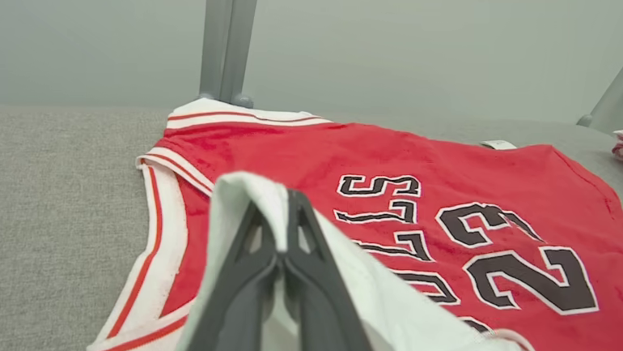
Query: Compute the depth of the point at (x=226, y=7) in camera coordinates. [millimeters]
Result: 611
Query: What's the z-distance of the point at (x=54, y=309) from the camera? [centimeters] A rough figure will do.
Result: 18
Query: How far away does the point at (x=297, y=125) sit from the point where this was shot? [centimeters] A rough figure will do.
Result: 34
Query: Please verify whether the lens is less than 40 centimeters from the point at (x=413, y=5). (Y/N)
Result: N
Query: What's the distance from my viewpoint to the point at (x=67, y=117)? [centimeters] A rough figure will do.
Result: 32
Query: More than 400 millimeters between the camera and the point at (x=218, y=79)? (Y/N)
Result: Y
